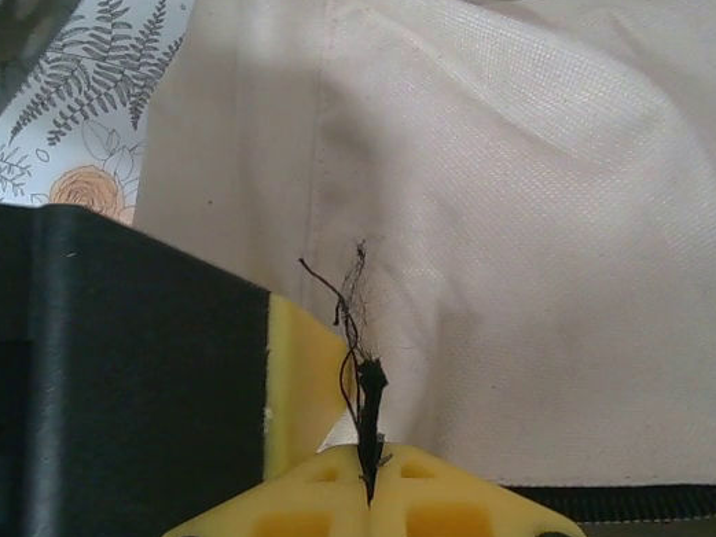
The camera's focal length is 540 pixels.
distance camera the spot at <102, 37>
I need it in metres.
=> 0.277 m
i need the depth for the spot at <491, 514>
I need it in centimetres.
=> 6.8 cm
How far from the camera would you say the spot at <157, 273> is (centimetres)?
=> 8.3 cm
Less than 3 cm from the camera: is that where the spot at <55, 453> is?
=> nope
